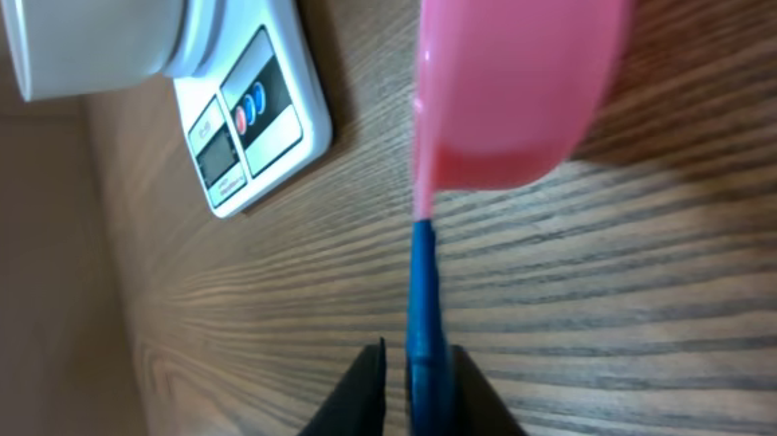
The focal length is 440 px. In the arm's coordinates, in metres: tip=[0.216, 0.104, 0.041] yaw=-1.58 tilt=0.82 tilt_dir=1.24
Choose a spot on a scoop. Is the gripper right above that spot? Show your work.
Scoop: at (522, 24)
Where the gripper would land: (545, 295)
Error right in the image: about 0.007 m (measured in the arm's xy plane; from this camera angle, the point appears left of the landing spot)
Error up in the image: about 0.072 m
Image right, in the arm's axes = (cos(yaw), sin(yaw)) = (cos(-1.58), sin(-1.58)) = (-0.009, -1.000)
Image up, in the arm's axes = (-sin(yaw), cos(yaw)) = (1.000, -0.009)
Move = error right * image right + error up * image up = 0.007 * (-0.009, -1.000) + 0.072 * (1.000, -0.009) = (0.072, -0.008) m
Goal = tip + move = (0.216, 0.104) + (0.072, -0.008) = (0.288, 0.096) m
Distance to move = sqrt(0.072^2 + (-0.008)^2) = 0.072 m
Lined up (within 0.02 m)? 0.072 >= 0.02, so no
